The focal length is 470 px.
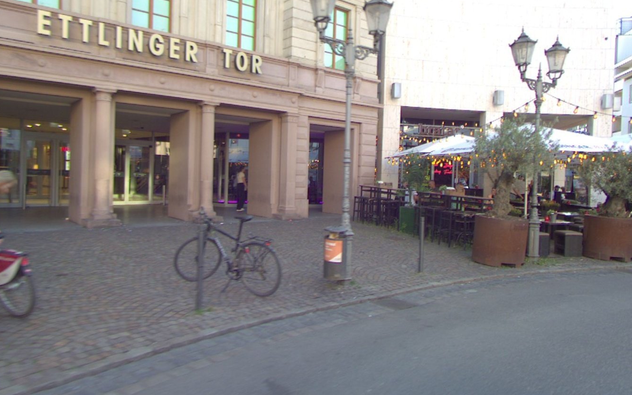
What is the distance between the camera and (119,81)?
11.3m

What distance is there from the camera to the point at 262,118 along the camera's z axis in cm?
1529

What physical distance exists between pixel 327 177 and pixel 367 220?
3562mm

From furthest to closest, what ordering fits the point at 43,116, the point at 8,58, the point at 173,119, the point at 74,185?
the point at 43,116 → the point at 173,119 → the point at 74,185 → the point at 8,58

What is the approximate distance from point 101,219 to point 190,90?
402 centimetres

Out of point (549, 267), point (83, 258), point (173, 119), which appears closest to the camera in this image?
point (83, 258)

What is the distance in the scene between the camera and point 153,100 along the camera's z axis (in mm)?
12478

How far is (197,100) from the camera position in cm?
1320

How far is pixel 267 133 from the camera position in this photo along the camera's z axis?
50.4 ft

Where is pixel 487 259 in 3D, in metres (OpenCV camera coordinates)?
(3.27, 1.15, 9.31)

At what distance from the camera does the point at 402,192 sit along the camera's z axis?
1360 centimetres

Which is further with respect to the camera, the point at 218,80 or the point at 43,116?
the point at 43,116

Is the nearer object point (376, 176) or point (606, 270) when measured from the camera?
point (606, 270)

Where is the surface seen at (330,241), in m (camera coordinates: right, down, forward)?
(0.20, 0.60, 6.79)

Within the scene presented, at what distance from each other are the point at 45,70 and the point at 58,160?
739 centimetres

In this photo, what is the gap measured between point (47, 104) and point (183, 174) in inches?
161

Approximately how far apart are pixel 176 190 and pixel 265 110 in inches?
144

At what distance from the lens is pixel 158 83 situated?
39.3 feet

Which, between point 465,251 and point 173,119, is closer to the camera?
point 465,251

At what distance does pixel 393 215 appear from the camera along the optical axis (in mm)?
13884

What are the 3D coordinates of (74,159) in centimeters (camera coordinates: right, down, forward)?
(-641, -95, 1207)

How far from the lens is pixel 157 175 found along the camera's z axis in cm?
1978

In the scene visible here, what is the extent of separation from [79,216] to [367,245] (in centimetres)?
722
